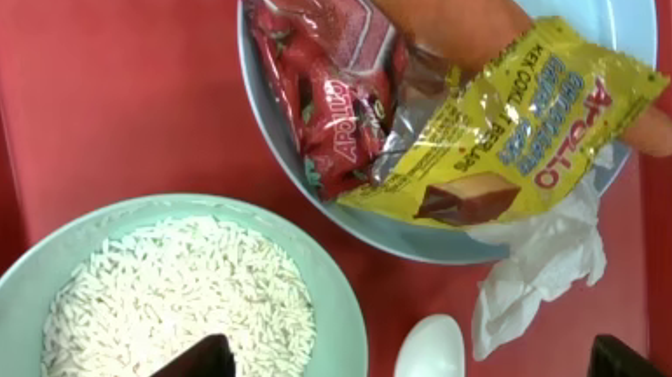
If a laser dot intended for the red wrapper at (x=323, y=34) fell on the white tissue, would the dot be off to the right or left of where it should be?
right

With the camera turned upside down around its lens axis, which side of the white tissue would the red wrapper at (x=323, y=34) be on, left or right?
right

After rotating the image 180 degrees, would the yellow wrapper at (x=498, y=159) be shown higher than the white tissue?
no

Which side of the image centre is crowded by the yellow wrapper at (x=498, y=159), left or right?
right

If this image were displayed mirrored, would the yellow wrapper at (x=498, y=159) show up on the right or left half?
left

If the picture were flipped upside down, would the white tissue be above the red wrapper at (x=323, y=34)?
yes

